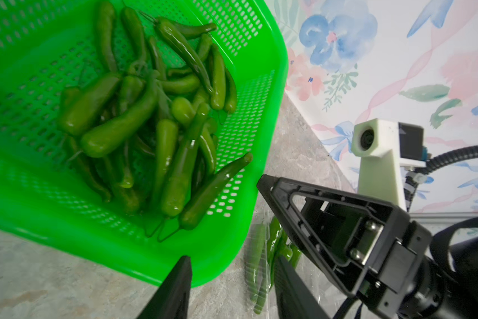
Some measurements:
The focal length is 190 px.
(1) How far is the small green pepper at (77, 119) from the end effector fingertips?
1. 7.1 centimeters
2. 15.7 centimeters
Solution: 2
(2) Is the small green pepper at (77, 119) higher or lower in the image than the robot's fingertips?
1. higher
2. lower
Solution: 1
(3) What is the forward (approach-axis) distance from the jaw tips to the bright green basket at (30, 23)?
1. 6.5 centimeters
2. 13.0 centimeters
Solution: 2
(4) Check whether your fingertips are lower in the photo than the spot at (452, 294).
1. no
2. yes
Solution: 1
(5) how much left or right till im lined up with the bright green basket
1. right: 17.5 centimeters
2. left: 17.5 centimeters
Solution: 2
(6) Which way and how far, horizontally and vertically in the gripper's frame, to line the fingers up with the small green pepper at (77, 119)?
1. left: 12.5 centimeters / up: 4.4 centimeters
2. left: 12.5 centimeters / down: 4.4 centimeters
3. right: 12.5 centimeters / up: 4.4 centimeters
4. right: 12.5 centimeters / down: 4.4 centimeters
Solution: 1
